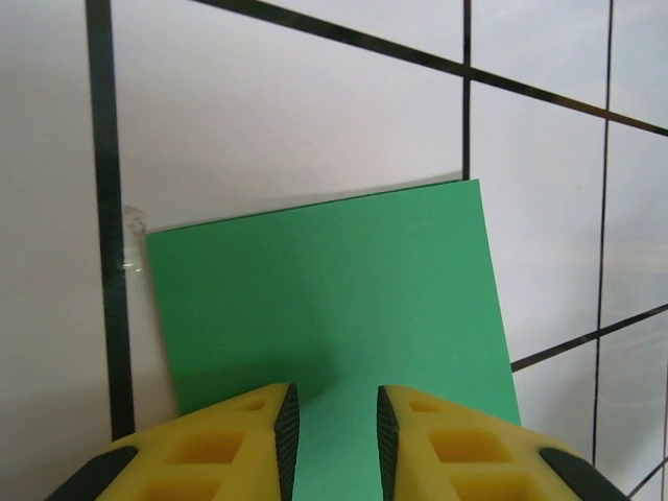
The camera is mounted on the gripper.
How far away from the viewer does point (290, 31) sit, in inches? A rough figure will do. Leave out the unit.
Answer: 4
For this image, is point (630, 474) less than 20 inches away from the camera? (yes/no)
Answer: Yes.
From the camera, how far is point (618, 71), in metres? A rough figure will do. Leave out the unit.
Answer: 0.19
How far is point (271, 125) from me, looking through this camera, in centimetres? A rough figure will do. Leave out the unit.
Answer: 9
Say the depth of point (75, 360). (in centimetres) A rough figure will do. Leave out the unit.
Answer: 7
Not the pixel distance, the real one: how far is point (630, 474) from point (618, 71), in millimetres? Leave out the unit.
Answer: 212
